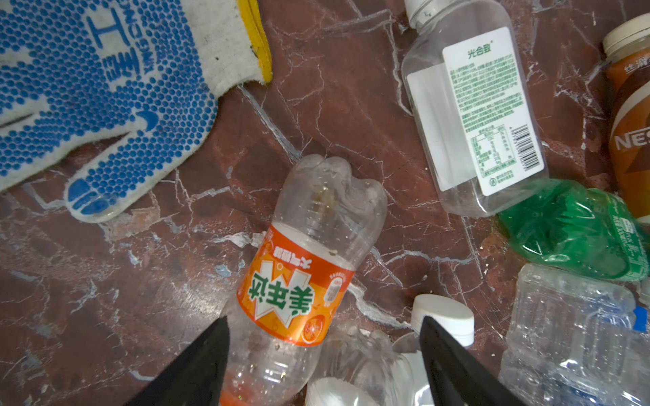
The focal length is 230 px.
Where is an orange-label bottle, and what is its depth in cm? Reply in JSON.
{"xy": [294, 286], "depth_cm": 12.3}
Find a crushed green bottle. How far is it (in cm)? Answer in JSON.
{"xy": [574, 229], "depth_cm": 15.3}
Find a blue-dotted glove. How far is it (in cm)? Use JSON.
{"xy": [113, 68], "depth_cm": 13.9}
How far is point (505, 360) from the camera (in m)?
0.19
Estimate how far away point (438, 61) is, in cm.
14.3
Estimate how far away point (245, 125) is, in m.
0.16
